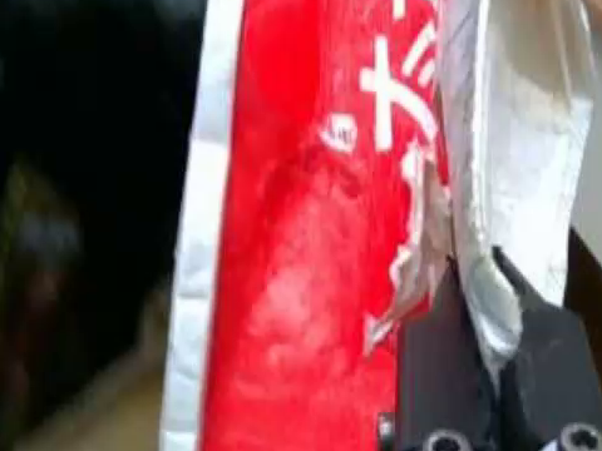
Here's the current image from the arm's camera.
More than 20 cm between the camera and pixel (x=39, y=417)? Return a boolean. true
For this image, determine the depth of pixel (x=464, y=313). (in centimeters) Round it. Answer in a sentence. Looking through the camera, pixel (x=464, y=313) is about 12 cm away.
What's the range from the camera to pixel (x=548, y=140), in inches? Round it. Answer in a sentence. Seen from the camera, pixel (x=548, y=140) lies at a depth of 6 in.
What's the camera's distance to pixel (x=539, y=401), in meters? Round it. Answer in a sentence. Pixel (x=539, y=401) appears at a camera distance of 0.10 m.
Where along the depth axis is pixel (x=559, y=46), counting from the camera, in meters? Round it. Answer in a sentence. Relative to the camera, pixel (x=559, y=46) sits at a depth of 0.14 m.
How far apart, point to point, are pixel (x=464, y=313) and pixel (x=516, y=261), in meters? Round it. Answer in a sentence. A string stretched from pixel (x=464, y=313) to pixel (x=516, y=261) would measure 0.02 m.
